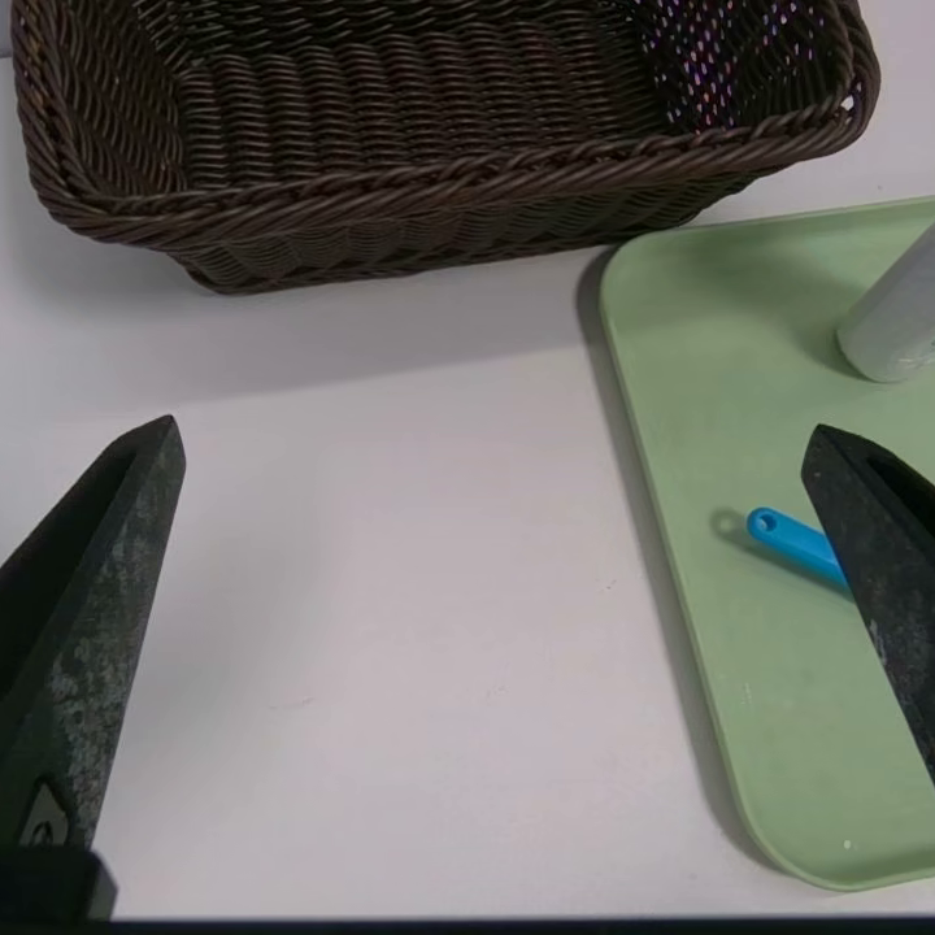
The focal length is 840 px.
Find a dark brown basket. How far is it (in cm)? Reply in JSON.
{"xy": [298, 140], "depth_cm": 39.4}
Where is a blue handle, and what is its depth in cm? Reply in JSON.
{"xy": [775, 530], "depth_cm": 31.5}
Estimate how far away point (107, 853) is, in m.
0.29
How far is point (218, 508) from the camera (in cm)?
33.9
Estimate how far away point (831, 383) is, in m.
0.36
